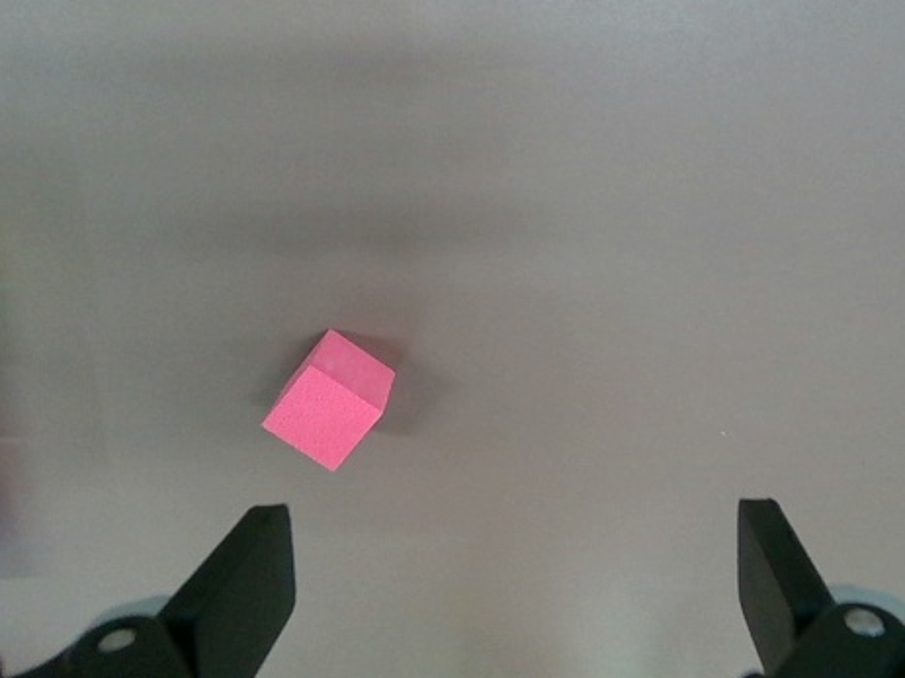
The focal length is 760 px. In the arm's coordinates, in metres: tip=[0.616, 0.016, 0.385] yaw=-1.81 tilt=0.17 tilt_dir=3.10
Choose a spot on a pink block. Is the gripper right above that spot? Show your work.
Pink block: pixel (333, 401)
Where the gripper would land: (526, 173)
Offset right in the picture ≈ -0.134 m
Offset up in the picture ≈ -0.143 m
Picture right, in the arm's axes = (cos(yaw), sin(yaw)) = (cos(-1.81), sin(-1.81)) = (-0.237, -0.972)
Picture up, in the arm's axes = (-sin(yaw), cos(yaw)) = (0.972, -0.237)
Move = offset right × picture right + offset up × picture up = -0.134 × (-0.237, -0.972) + (-0.143) × (0.972, -0.237) = (-0.107, 0.164) m
New position = tip + move = (0.616, 0.016) + (-0.107, 0.164) = (0.509, 0.180) m
Length of the move = √((-0.107)² + 0.164²) = 0.196 m
Lined up (within 0.02 m)? 0.196 ≥ 0.02, so no
